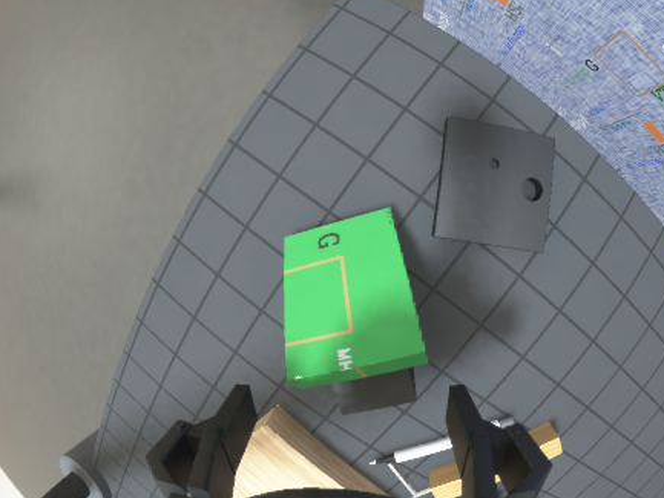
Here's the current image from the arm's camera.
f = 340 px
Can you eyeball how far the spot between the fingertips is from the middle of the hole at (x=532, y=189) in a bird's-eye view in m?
0.15

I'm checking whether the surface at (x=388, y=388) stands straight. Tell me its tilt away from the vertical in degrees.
90

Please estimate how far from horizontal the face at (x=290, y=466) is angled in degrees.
0

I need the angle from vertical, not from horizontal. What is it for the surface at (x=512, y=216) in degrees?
90

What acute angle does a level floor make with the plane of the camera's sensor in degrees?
12

